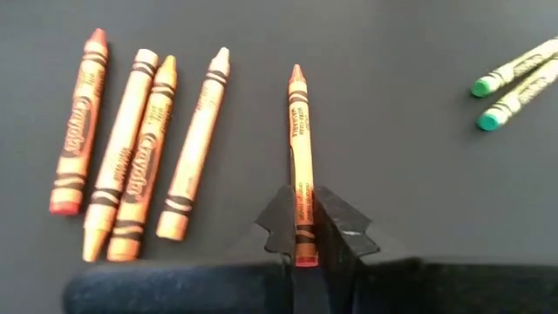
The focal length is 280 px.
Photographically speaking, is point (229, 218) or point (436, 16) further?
point (436, 16)

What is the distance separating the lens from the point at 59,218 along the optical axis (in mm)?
101

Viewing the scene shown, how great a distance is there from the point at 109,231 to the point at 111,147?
0.032m

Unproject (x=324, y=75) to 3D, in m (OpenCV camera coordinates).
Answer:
(0.023, -0.041, 0.141)

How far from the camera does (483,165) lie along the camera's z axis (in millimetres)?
126

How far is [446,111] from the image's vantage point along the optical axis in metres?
0.138

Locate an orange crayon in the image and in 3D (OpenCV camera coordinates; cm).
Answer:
[301, 148], at (0.9, -0.3, 11.4)

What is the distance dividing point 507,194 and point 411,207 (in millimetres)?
46

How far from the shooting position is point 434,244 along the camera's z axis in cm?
10.8

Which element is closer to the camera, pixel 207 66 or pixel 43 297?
pixel 43 297

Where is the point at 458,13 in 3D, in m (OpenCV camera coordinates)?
(0.111, -0.088, 0.173)

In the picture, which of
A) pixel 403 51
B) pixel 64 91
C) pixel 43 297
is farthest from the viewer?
pixel 403 51

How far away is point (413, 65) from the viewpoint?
14.9 cm

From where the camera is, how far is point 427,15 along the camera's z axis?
16.9 cm

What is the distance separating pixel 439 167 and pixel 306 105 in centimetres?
6.5

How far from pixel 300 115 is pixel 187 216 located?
0.060 metres

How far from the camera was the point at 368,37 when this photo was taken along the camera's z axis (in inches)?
6.13

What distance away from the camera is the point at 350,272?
0.067 meters
